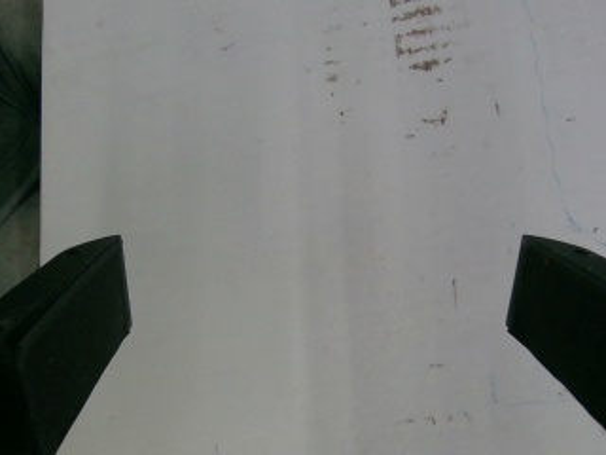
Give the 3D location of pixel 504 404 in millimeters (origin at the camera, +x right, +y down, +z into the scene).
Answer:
(104, 91, 217)

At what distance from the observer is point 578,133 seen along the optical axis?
0.24 m

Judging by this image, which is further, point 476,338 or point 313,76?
point 313,76

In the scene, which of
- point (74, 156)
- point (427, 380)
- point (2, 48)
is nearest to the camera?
point (427, 380)

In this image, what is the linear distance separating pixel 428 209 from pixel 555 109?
0.09 m

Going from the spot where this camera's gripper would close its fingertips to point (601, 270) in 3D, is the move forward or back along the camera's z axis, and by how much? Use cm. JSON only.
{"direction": "back", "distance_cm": 3.3}

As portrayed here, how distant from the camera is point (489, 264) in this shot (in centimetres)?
22.8

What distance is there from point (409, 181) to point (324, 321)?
92mm

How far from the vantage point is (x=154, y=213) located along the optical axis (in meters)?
0.24

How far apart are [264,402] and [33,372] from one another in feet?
0.58

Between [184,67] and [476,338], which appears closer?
[476,338]

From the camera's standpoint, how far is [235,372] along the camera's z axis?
224 millimetres

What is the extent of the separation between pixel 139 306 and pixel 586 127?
27.0cm

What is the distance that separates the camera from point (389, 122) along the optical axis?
9.47 inches

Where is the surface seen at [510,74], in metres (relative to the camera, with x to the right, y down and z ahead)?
(0.119, -0.088, 0.242)

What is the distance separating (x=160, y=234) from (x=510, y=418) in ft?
0.70

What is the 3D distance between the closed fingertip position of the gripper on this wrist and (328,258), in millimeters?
119

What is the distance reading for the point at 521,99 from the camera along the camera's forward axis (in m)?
0.24

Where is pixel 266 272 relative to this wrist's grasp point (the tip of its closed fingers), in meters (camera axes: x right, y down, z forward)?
(-0.023, 0.019, 0.118)

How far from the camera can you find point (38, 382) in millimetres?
61

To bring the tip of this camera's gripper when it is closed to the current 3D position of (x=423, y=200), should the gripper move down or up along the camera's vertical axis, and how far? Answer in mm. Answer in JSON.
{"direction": "up", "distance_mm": 22}

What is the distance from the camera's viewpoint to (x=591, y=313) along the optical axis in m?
0.08

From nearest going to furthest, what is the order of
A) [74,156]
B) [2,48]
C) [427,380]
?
[427,380], [74,156], [2,48]

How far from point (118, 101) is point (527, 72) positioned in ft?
0.80

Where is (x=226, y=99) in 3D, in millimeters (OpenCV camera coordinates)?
(-46, -77, 246)

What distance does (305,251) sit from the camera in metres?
0.23
